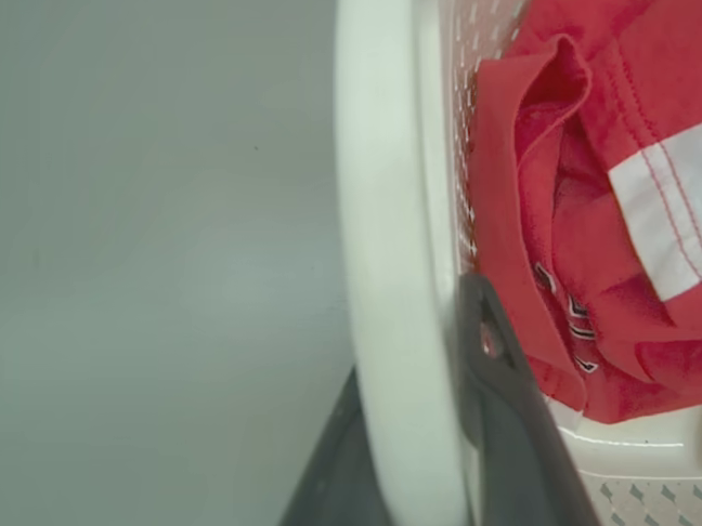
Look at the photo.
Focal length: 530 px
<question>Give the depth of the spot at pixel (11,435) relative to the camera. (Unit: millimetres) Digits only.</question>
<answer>323</answer>
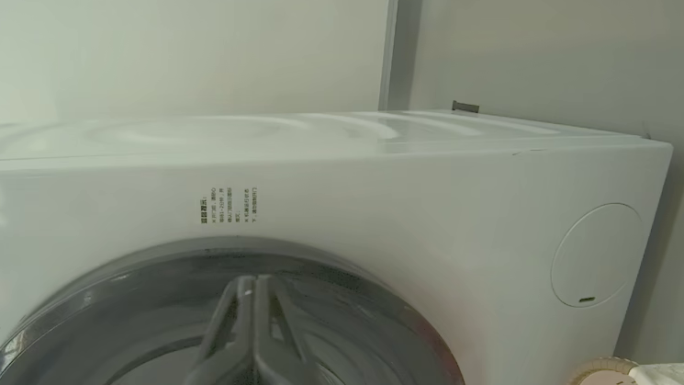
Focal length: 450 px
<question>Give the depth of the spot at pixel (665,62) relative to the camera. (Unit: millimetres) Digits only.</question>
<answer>550</answer>
